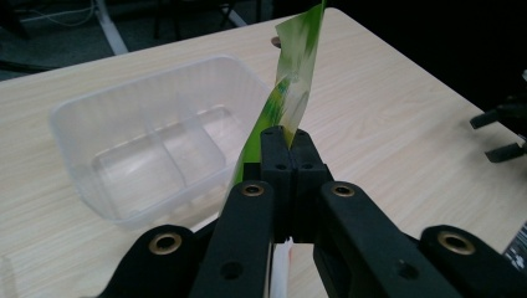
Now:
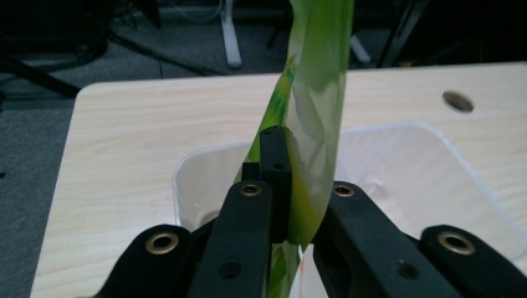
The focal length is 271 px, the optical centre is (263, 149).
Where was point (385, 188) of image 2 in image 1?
[227, 108]
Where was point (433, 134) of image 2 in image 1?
[232, 60]
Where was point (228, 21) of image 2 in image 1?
[106, 20]
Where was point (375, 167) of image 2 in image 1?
[214, 94]
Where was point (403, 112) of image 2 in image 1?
[242, 58]
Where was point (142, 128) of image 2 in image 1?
[26, 114]
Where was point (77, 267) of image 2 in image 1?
out of view
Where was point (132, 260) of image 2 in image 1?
on the gripper
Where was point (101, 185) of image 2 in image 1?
out of view
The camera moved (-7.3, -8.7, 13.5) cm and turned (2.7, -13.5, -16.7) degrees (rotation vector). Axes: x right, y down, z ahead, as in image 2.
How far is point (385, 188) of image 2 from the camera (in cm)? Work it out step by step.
In image 1: (227, 108)
Lens distortion: small
Corrected for the turn = (227, 108) rotated by (-2.7, 13.5, 16.7) degrees = (302, 122)
Parallax in x = 302 − 385 = -83 px
Pixels from centre = 302 − 263 = 39 px
Depth = (focal length × move right − pixels from centre × move ahead) / parallax = (271 × (-7.3) − 39 × 13.5) / (-83) = (-1978.3 − 526.5) / (-83) = -2504.8 / (-83) = 30.2 cm
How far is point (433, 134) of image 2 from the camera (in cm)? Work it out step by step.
In image 1: (232, 60)
Lens distortion: small
Corrected for the turn = (232, 60) rotated by (-2.7, 13.5, 16.7) degrees = (320, 77)
Parallax in x = 320 − 433 = -113 px
Pixels from centre = 320 − 263 = 57 px
Depth = (focal length × move right − pixels from centre × move ahead) / parallax = (271 × (-7.3) − 57 × 13.5) / (-113) = (-1978.3 − 769.5) / (-113) = -2747.8 / (-113) = 24.3 cm
